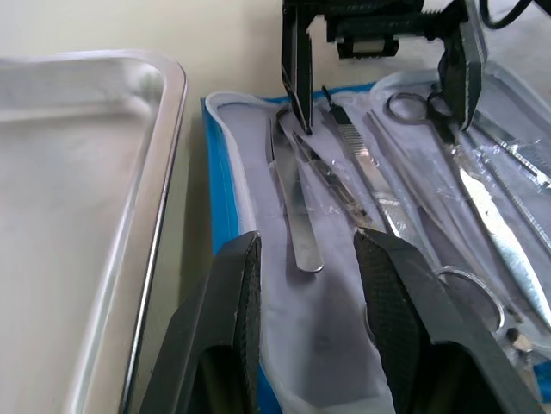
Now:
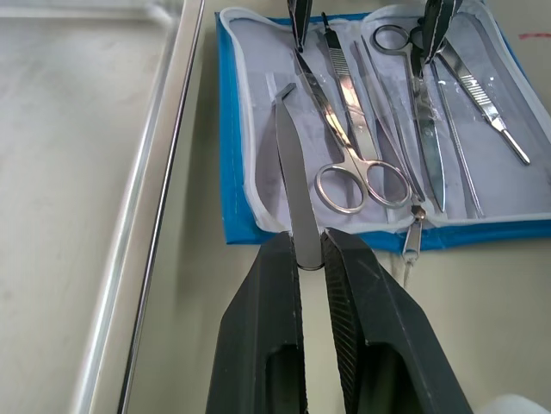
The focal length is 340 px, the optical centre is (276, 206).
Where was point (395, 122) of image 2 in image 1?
[445, 208]
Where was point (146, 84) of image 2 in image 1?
[121, 186]
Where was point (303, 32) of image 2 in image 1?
[310, 112]
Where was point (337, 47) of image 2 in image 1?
[348, 122]
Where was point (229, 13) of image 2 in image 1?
[216, 98]
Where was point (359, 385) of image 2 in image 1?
on the gripper
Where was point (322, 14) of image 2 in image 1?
[322, 88]
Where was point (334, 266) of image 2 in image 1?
on the gripper
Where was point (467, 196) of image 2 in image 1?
out of view
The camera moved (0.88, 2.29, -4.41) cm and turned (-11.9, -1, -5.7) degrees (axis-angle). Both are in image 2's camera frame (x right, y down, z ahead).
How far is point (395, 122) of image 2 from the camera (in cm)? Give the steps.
In image 1: (445, 208)
Lens distortion: small
Corrected for the turn = (445, 208) rotated by (11.9, 1, 5.7) degrees = (458, 154)
Parallax in x = 458 - 395 = 63 px
Pixels from centre = 458 - 276 = 182 px
Depth = (focal length * move right - pixels from centre * move ahead) / parallax = (340 * 0.88 - 182 * (-4.41)) / 63 = (299.2 - (-802.62)) / 63 = 1101.82 / 63 = 17.5 cm
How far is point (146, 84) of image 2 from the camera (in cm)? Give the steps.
In image 1: (121, 186)
Lens distortion: small
Corrected for the turn = (121, 186) rotated by (11.9, 1, 5.7) degrees = (129, 98)
Parallax in x = 129 - 146 = -17 px
Pixels from centre = 129 - 276 = -147 px
Depth = (focal length * move right - pixels from centre * move ahead) / parallax = (340 * 0.88 - (-147) * (-4.41)) / (-17) = (299.2 - 648.27) / (-17) = -349.07 / (-17) = 20.5 cm
